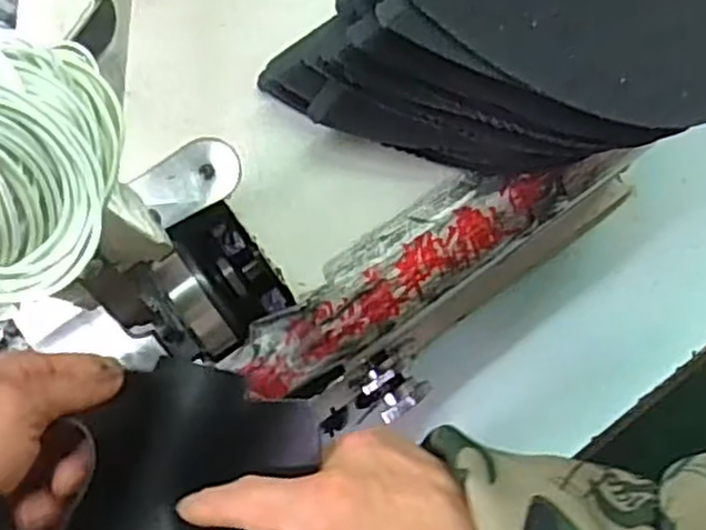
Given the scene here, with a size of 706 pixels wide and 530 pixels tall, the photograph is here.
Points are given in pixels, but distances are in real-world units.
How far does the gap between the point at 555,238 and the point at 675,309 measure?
9.8cm

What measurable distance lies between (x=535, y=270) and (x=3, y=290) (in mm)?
399

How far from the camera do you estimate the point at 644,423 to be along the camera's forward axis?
4.403 feet

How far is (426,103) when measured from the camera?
0.362 m

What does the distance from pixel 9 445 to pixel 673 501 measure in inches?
9.95

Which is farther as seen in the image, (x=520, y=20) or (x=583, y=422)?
(x=583, y=422)

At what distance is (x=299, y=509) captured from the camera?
0.935 ft

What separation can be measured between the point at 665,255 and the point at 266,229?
30.0cm

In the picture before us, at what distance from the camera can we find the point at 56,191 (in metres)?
0.203

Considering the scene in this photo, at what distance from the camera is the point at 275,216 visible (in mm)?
391

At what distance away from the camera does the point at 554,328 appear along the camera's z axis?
527mm

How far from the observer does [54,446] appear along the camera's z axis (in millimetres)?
335

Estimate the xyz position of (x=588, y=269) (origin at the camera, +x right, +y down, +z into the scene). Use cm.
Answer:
(16.4, 0.2, 53.1)

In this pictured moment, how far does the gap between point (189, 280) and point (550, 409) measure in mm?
267

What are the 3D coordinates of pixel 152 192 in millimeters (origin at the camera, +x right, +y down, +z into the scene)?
(-101, -37, 391)

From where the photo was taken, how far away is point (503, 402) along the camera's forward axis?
524mm

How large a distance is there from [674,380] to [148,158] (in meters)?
0.374

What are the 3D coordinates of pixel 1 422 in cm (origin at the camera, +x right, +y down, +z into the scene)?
(-13.5, 6.0, 30.2)

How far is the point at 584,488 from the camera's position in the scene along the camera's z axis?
299mm
